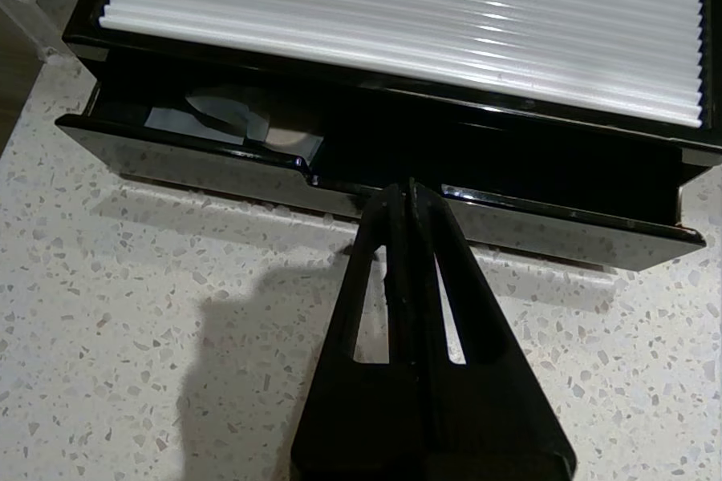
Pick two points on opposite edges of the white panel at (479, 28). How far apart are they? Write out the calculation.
Real size: about 19.6 cm
Opposite edges: (101, 25), (699, 30)
Size in the image = sqrt((699 - 101)^2 + (30 - 25)^2) = 598 px
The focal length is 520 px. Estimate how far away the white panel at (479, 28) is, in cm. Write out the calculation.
Distance = focal length * real size / size in the image = 520 * 19.6 / 598 = 17.0 cm
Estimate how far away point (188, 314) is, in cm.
20.8
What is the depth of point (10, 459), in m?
0.192
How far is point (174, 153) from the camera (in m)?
0.174
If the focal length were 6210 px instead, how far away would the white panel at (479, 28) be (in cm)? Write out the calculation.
Distance = focal length * real size / size in the image = 6210 * 19.6 / 598 = 203.5 cm
